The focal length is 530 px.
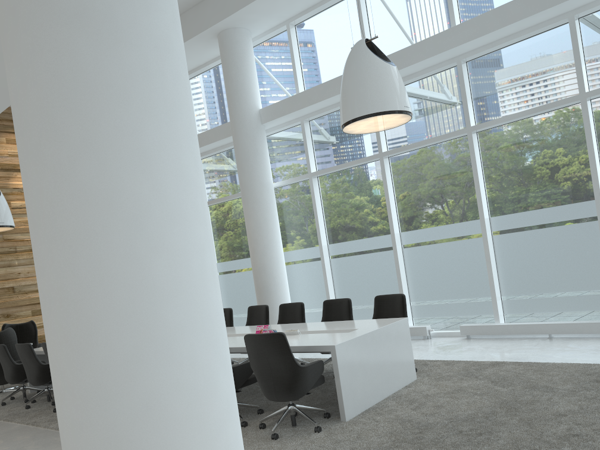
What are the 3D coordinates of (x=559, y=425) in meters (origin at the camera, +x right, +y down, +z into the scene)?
(2.01, 1.55, 4.00)

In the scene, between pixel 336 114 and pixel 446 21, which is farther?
pixel 336 114

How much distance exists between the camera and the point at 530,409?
4.47 m

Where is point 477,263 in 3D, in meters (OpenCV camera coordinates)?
(2.78, 0.61, 8.27)

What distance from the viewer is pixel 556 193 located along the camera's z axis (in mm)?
7452

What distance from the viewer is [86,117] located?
5.75 feet

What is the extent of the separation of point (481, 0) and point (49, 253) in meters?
8.00

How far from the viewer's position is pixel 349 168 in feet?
32.1

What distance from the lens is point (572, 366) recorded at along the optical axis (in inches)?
219

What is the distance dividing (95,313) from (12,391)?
9193mm

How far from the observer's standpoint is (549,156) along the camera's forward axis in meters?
7.50

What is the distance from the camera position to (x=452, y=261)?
8.54 m

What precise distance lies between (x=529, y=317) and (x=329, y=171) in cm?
426

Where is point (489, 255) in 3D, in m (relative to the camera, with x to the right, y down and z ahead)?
(2.87, 0.47, 7.96)

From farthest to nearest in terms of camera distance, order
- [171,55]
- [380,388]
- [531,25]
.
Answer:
[531,25] > [380,388] > [171,55]

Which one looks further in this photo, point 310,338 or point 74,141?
point 310,338

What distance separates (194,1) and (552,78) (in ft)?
21.4

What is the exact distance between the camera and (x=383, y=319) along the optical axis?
244 inches

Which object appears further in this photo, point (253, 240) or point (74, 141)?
point (253, 240)

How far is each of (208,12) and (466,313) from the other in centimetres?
720

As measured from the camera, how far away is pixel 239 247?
11.6 m

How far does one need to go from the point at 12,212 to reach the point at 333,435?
40.1 ft

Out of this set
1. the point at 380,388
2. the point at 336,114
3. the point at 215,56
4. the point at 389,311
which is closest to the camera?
the point at 380,388
